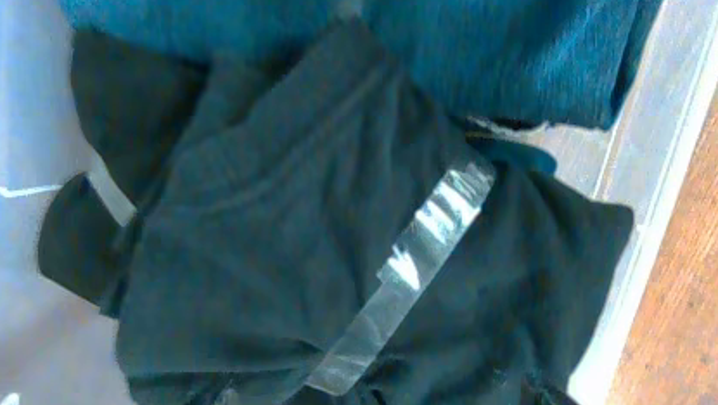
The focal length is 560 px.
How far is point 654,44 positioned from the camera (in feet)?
0.77

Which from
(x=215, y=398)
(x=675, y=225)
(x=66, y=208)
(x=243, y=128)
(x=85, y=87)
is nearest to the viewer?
(x=215, y=398)

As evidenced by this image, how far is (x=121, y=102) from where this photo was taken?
0.24 metres

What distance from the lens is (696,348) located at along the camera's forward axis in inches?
13.27

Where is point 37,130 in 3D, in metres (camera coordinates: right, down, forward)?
(-0.147, -0.033, 0.263)

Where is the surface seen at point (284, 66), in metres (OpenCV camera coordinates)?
(-0.031, -0.056, 0.236)

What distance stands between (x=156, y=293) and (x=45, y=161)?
0.13 m

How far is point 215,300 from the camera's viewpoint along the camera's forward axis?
7.32 inches

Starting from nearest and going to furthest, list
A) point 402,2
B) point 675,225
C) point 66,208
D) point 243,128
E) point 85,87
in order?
1. point 243,128
2. point 402,2
3. point 85,87
4. point 66,208
5. point 675,225

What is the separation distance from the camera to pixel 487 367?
0.18 metres

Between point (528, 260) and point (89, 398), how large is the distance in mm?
216

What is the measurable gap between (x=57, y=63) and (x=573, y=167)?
257 mm

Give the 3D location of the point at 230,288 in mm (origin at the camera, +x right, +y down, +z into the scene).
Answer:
(-42, 28, 186)

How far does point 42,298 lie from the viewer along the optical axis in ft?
0.99

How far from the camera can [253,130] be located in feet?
0.60

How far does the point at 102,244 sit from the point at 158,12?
105mm

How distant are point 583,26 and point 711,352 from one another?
252mm

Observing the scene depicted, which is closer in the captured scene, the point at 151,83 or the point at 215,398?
the point at 215,398

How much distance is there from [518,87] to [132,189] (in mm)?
163

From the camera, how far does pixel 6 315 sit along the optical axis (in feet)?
0.91

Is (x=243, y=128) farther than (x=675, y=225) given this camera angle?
No

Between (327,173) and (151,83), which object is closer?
(327,173)

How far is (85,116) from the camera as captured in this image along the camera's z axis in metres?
0.25
